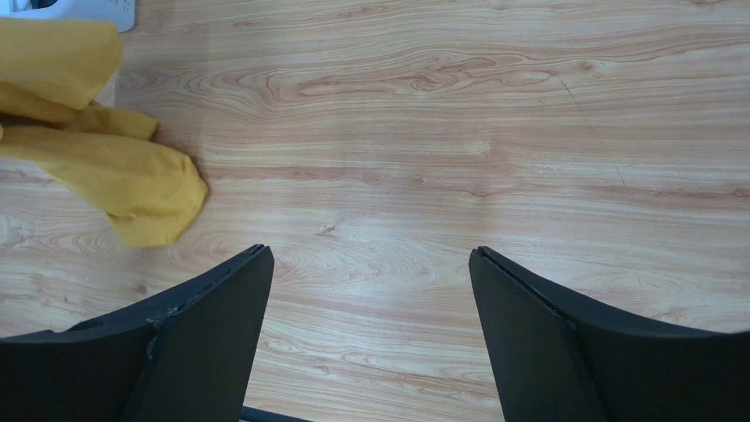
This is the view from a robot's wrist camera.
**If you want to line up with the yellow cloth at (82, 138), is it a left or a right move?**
left

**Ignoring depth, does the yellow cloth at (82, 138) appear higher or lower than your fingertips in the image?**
higher

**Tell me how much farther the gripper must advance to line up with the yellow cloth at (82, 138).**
approx. 20.6 cm

